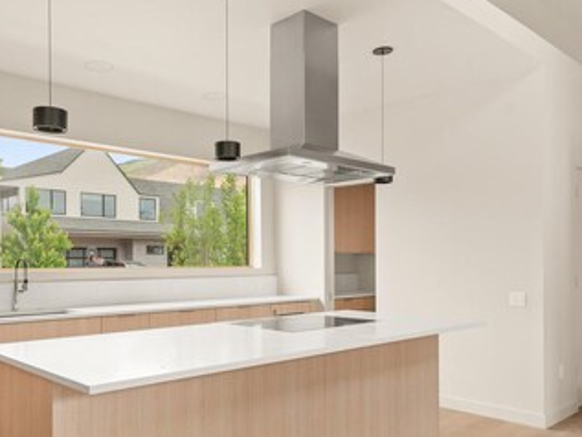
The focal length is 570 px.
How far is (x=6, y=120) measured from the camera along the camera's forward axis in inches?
167

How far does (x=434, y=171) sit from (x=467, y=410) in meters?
2.02

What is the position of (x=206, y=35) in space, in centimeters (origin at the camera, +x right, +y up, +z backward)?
(-57, 119, -380)

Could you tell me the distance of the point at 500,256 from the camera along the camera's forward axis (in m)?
4.75

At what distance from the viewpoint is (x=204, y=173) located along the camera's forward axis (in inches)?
240

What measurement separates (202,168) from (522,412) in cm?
372

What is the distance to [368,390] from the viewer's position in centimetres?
323

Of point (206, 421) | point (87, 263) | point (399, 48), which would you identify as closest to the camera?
point (206, 421)

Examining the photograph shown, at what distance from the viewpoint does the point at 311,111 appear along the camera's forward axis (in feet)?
11.3

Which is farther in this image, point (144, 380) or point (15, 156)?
point (15, 156)

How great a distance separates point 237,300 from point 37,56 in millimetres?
2820

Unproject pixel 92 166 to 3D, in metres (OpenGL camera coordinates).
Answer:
(-1.82, 0.47, -5.04)

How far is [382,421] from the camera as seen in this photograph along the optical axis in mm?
3340

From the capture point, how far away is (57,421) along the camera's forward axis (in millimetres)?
1839

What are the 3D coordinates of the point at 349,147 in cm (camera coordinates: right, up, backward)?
(54, 67, -574)

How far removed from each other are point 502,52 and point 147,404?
11.4ft

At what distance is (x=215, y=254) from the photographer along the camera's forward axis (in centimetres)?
608

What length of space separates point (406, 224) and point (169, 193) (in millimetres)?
2319

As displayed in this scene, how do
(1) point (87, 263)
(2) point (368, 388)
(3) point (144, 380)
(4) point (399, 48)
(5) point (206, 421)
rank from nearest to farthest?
(3) point (144, 380), (5) point (206, 421), (2) point (368, 388), (4) point (399, 48), (1) point (87, 263)

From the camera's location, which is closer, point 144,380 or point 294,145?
point 144,380

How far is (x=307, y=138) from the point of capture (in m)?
3.40

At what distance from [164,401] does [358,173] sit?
210 cm

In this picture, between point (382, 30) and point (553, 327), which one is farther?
point (553, 327)
